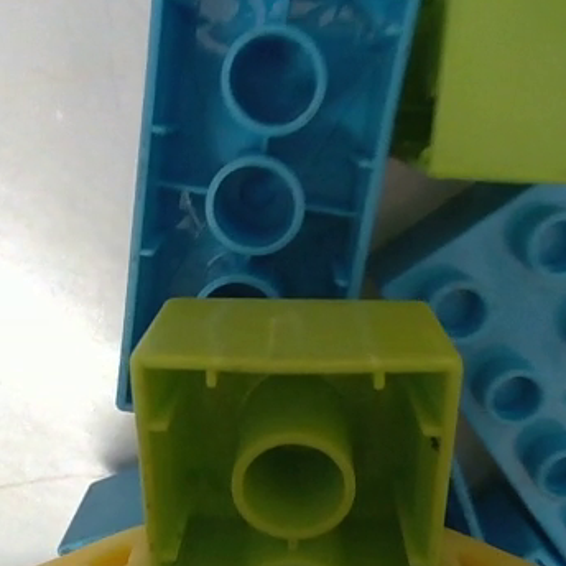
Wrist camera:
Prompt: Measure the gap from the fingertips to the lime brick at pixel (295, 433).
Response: 3.8 cm

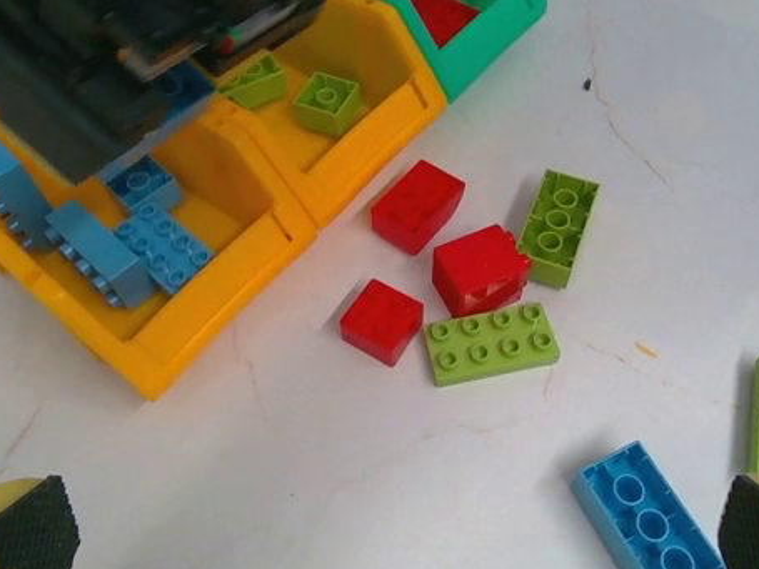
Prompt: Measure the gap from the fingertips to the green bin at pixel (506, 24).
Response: 39.9 cm

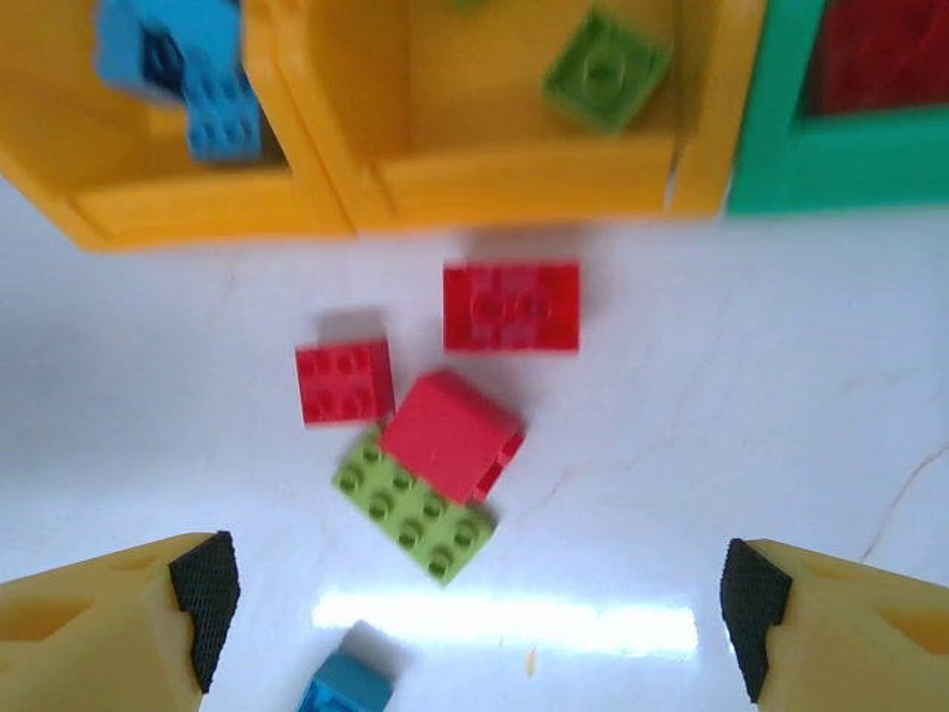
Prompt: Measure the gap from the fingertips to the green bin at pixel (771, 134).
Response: 13.4 cm

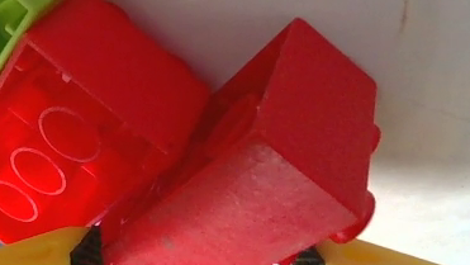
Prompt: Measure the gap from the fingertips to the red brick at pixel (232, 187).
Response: 3.1 cm

